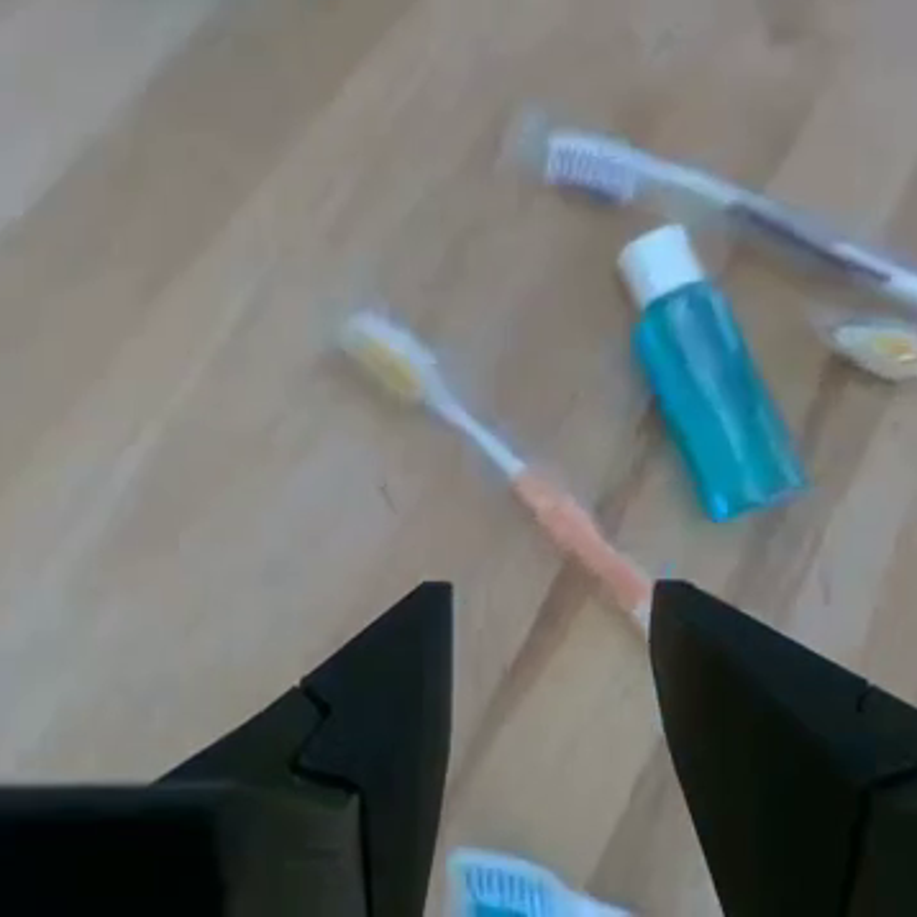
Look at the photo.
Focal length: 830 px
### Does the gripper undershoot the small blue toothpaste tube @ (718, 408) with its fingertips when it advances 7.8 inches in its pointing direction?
nope

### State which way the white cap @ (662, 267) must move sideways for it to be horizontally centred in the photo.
left

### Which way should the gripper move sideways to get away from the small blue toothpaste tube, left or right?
left

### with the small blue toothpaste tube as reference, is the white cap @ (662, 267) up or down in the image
up

